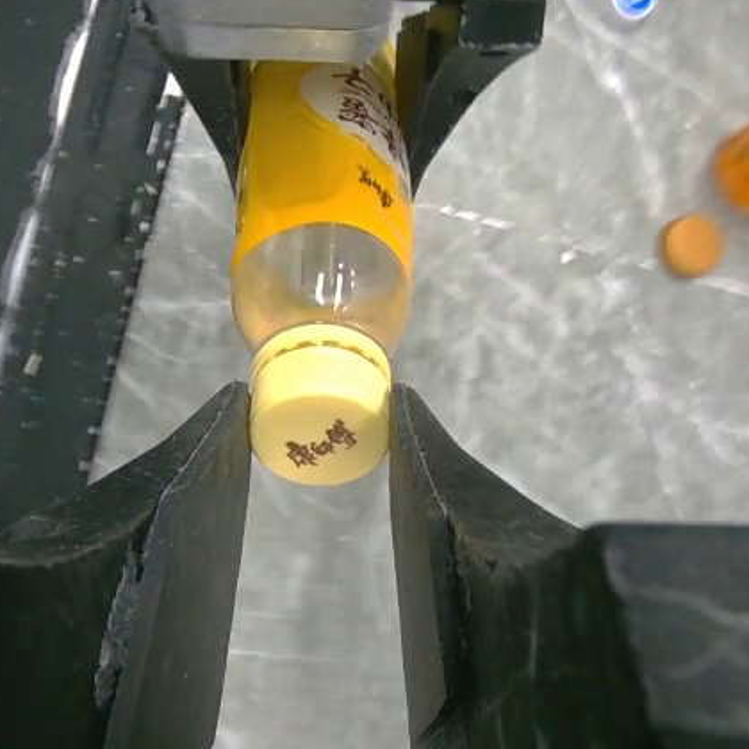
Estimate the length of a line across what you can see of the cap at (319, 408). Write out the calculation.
Real span ~ 3.3 cm
Endpoints: (317, 484), (323, 326)
Span in pixels = sqrt((323 - 317)**2 + (484 - 326)**2) = 158 px
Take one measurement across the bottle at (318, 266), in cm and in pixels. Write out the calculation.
Real span ~ 4.4 cm
Endpoints: (232, 266), (411, 266)
Span in pixels = 411 - 232 = 179 px
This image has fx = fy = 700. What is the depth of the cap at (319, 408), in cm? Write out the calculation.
Depth = focal length * real span / span in pixels = 700 * 3.3 / 158 = 14.6 cm
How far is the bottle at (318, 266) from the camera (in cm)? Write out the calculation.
Depth = focal length * real span / span in pixels = 700 * 4.4 / 179 = 17.2 cm
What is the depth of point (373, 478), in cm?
42.6
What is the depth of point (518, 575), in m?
0.042
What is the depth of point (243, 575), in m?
0.412
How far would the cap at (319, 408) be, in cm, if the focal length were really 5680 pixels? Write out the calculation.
Depth = focal length * real span / span in pixels = 5680 * 3.3 / 158 = 118.6 cm
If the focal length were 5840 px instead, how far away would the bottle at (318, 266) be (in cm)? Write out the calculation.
Depth = focal length * real span / span in pixels = 5840 * 4.4 / 179 = 143.6 cm
